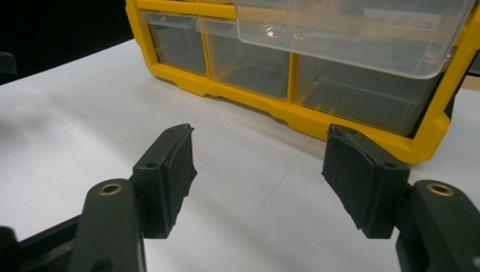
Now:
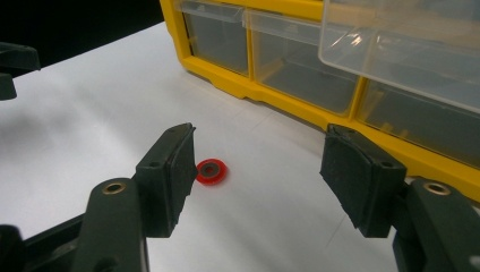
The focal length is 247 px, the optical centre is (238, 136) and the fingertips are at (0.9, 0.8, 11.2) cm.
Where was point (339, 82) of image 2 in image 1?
[283, 76]
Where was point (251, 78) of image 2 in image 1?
[210, 77]
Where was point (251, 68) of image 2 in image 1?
[209, 68]
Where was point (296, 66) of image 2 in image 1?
[249, 67]
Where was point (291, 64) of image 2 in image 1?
[245, 65]
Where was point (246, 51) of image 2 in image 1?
[203, 53]
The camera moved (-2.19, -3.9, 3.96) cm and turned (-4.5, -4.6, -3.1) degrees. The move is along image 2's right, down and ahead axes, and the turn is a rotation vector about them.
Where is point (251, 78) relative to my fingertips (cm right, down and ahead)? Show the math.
Match in image 1: (210, 77)
Lens distortion: small
With the camera's turn undone = (210, 77) rotated by (4.5, 4.6, 3.1) degrees = (233, 56)
Disparity in y = 56 - 78 = -22 px
Pixels from centre = 56 - 136 = -80 px
Depth = (focal length * move down - pixels from centre * move ahead) / disparity = (247 * (-3.9) - (-80) * 3.96) / (-22) = (-963.3 - (-316.8)) / (-22) = -646.5 / (-22) = 29.4 cm
Right of the camera = (x - centre x) * depth / focal length = (251 - 238) * 29.4 / 247 = 1.5 cm
Down from the camera = (y - centre y) * depth / focal length = (78 - 136) * 29.4 / 247 = -6.9 cm
From the fingertips = (right, down, depth) - fingertips = (1.5, -6.9, 29.4) - (0.9, 0.8, 11.2) = (0.6, -7.7, 18.2) cm
Between the fingers? no
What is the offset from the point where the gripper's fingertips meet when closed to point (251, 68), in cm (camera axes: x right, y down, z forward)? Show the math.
Match in image 1: (209, 68)
Lens distortion: small
With the camera's turn undone = (209, 68) rotated by (4.5, 4.6, 3.1) degrees = (233, 46)
Disparity in y = 46 - 68 = -22 px
Pixels from centre = 46 - 136 = -90 px
Depth = (focal length * move down - pixels from centre * move ahead) / disparity = (247 * (-3.9) - (-90) * 3.96) / (-22) = (-963.3 - (-356.4)) / (-22) = -606.9 / (-22) = 27.6 cm
Right of the camera = (x - centre x) * depth / focal length = (251 - 238) * 27.6 / 247 = 1.5 cm
Down from the camera = (y - centre y) * depth / focal length = (68 - 136) * 27.6 / 247 = -7.6 cm
From the fingertips = (right, down, depth) - fingertips = (1.5, -7.6, 27.6) - (0.9, 0.8, 11.2) = (0.6, -8.4, 16.4) cm
Between the fingers? no
